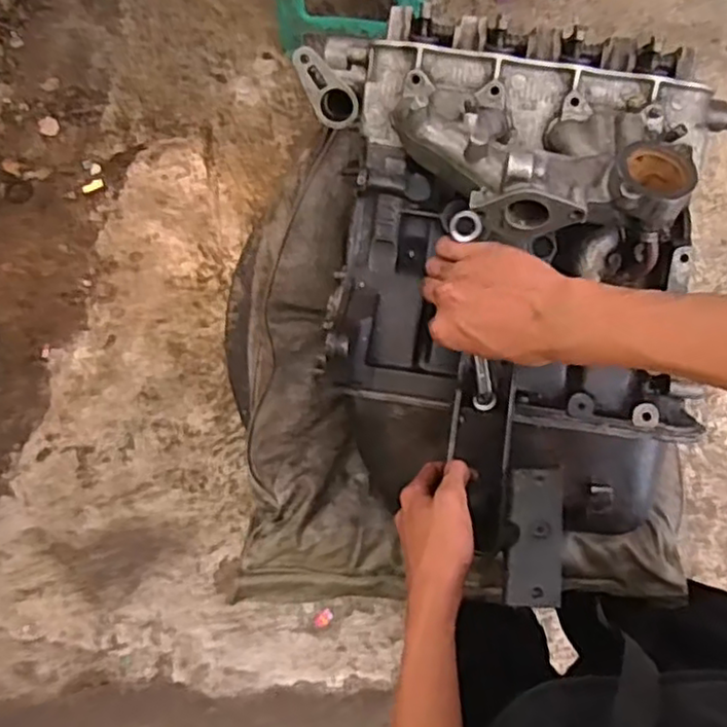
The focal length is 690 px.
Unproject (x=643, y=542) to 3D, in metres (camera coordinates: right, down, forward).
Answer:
(0.301, 0.189, 0.741)

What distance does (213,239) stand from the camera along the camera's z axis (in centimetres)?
143.5

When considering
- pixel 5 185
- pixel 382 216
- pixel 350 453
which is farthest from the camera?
pixel 5 185

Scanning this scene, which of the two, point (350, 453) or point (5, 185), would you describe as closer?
point (350, 453)

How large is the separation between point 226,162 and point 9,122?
0.433m

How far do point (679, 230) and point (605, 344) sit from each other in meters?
0.263

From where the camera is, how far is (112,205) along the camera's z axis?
1427 mm

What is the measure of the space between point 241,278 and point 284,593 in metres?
0.376

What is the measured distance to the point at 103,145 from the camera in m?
1.433

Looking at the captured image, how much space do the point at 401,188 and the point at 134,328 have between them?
913mm

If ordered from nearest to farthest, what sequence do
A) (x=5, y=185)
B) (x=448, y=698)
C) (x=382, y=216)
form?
(x=448, y=698) → (x=382, y=216) → (x=5, y=185)

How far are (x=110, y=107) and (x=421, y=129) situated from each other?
1.098 m

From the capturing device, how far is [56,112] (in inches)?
56.08

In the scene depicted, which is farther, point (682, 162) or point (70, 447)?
point (70, 447)

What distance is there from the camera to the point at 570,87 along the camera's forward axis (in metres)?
0.595

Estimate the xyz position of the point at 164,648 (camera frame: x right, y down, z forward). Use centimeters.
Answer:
(-34.6, 49.5, 130.4)

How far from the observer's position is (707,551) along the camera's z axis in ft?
4.187

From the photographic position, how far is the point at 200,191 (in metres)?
1.437

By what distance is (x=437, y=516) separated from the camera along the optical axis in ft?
1.770

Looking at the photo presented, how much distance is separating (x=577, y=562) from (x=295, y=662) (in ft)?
2.404

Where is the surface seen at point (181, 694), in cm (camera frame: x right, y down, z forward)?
(-31.1, 57.0, 129.5)

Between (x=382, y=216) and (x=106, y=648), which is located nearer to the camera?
(x=382, y=216)

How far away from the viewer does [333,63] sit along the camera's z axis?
65.4cm
